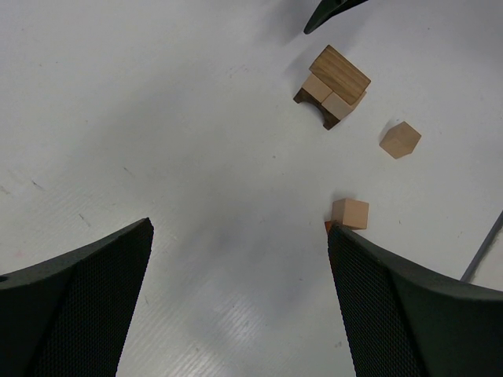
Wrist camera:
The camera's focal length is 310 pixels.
<question>How far must the jaws travel forward to reach the level of the light tan cube at (350, 212)? Use cm.</question>
<answer>11.6</answer>
<question>In the left-right direction, how far is the brown rectangular block at (331, 67) from the fingers? Use cm.</question>
<answer>right: 8.5</answer>
<question>How deep is the wood block tower at (335, 86) relative to the fingertips, in the gripper's pointing direction? Use cm.</question>
<answer>20.4</answer>
<question>If we only count the gripper's forward direction, how far is the brown rectangular block at (331, 67) from the fingertips? Use cm.</question>
<answer>21.5</answer>
